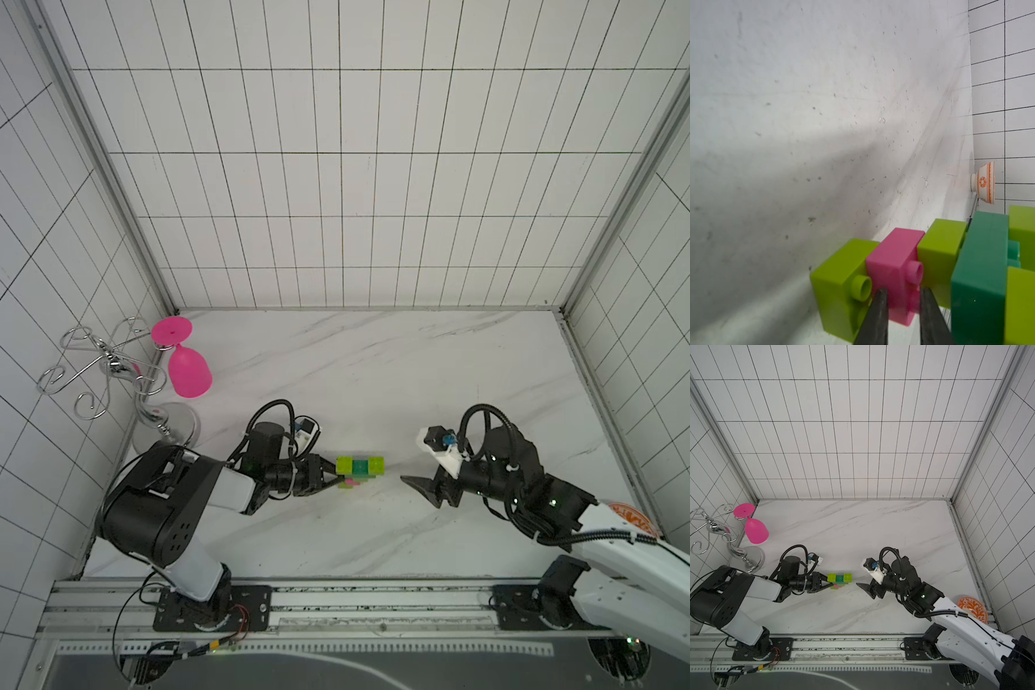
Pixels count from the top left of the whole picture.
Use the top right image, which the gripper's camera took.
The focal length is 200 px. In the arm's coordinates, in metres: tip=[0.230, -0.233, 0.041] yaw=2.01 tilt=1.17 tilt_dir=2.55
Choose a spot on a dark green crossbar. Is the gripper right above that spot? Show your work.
Dark green crossbar: at (980, 265)
Spot straight below the gripper: (893, 295)
Error right in the image ≈ 0.003 m
Error up in the image ≈ 0.018 m
Image right, in the arm's axes = (cos(yaw), sin(yaw)) = (cos(2.01), sin(2.01)) = (-0.425, 0.905)
Image up, in the arm's axes = (-sin(yaw), cos(yaw)) = (-0.905, -0.425)
Move = error right × image right + error up × image up = 0.003 × (-0.425, 0.905) + 0.018 × (-0.905, -0.425) = (-0.018, -0.005) m
Goal = tip + move = (0.230, -0.233) + (-0.018, -0.005) = (0.212, -0.238) m
Length of the move = √((-0.018)² + (-0.005)²) = 0.019 m
Lined up (within 0.02 m)? 0.019 < 0.02, so yes
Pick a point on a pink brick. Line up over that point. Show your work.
Pink brick: at (895, 257)
Spot straight below the gripper: (893, 295)
Error right in the image ≈ -0.003 m
Error up in the image ≈ 0.018 m
Image right, in the arm's axes = (cos(yaw), sin(yaw)) = (cos(2.01), sin(2.01)) = (-0.425, 0.905)
Image up, in the arm's axes = (-sin(yaw), cos(yaw)) = (-0.905, -0.425)
Move = error right × image right + error up × image up = -0.003 × (-0.425, 0.905) + 0.018 × (-0.905, -0.425) = (-0.015, -0.010) m
Goal = tip + move = (0.230, -0.233) + (-0.015, -0.010) = (0.215, -0.243) m
Length of the move = √((-0.015)² + (-0.010)²) = 0.018 m
Lined up before the move (within 0.02 m)? 0.018 < 0.02, so yes
